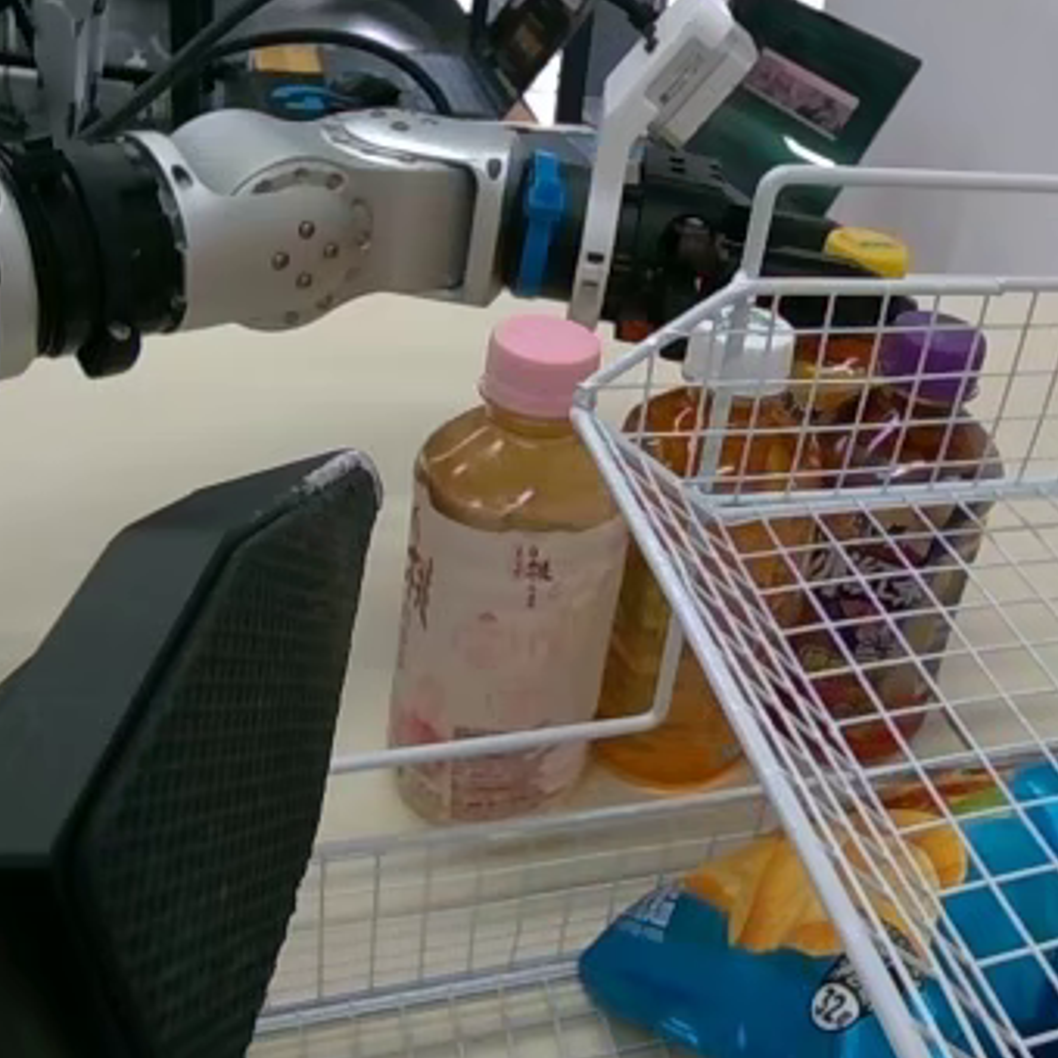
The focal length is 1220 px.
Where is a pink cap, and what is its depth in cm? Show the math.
Location: (543, 356)
Edge pixels: (533, 416), (550, 318)
Span in pixels = sqrt((550 - 533)^2 + (416 - 318)^2) = 99 px
Real span: about 2.7 cm
Distance from the camera = focal length * real span / span in pixels = 1220 * 2.7 / 99 = 33.3 cm
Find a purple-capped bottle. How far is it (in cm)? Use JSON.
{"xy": [894, 564], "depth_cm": 36.5}
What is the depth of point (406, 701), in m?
0.356
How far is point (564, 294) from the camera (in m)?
0.406
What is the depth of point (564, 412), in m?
0.323
